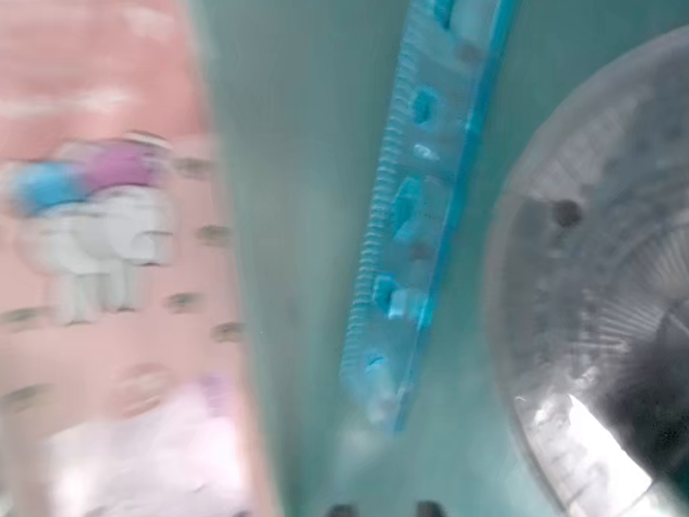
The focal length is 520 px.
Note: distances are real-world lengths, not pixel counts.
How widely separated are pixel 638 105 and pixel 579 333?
4.5 centimetres

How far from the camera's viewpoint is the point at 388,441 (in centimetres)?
17.2

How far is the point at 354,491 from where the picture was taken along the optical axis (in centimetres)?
19.1

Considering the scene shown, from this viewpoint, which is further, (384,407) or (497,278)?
(384,407)

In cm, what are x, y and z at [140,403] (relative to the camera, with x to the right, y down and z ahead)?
(-6.6, 4.3, 17.4)

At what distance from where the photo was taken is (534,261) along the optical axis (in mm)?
120

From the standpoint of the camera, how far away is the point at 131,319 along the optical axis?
16.7 centimetres

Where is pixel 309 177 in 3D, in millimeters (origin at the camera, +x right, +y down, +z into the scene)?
(-13, -31, 208)

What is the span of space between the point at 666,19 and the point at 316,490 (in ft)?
0.627

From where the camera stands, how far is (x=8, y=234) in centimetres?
14.7

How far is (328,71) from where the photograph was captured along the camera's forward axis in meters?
0.191

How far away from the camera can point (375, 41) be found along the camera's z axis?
0.548 feet

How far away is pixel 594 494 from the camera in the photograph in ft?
0.362

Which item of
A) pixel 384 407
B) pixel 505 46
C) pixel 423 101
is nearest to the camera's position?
pixel 505 46

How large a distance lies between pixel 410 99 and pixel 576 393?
0.088 meters

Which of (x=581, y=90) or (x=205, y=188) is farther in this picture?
(x=205, y=188)

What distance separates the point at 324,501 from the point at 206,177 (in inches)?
5.02

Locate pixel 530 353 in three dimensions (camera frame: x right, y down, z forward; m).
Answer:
(0.044, 0.021, 0.122)

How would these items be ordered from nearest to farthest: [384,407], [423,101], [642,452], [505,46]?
[642,452] < [505,46] < [423,101] < [384,407]

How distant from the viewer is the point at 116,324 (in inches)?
6.50

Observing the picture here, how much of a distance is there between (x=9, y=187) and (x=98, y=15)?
50 millimetres

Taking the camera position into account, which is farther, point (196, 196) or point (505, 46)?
point (196, 196)
